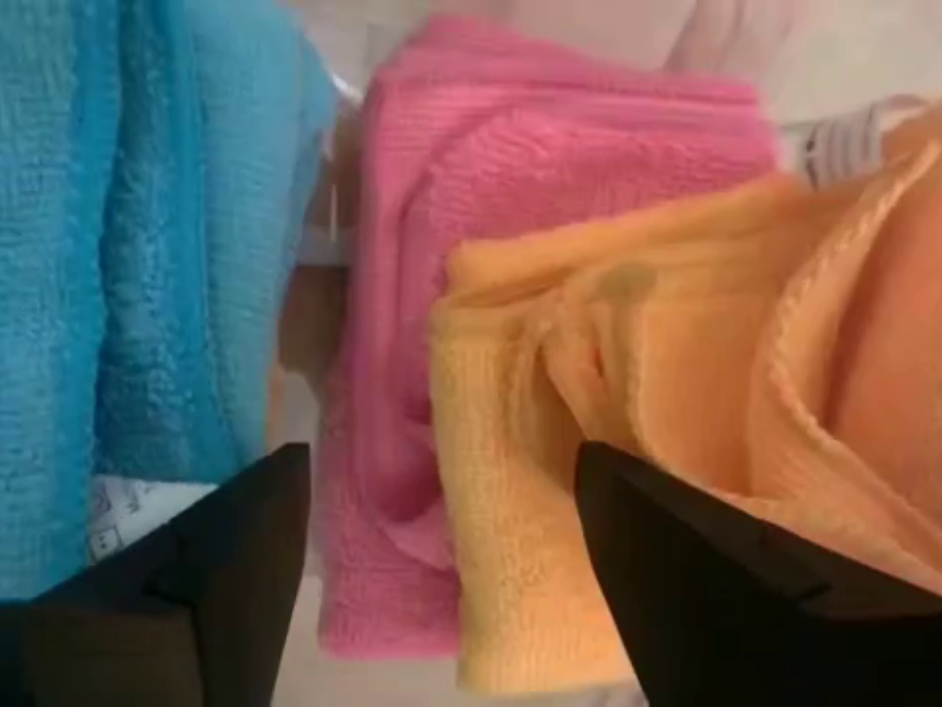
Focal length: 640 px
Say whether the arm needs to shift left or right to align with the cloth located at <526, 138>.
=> Right.
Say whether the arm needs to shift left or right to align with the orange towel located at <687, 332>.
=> Right.
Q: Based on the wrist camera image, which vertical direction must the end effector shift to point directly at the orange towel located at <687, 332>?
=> Up.
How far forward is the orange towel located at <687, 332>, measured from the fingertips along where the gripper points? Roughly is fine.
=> 10 mm.
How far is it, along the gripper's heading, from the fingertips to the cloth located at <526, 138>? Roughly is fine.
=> 35 mm.
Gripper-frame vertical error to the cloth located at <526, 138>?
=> Up by 52 mm.
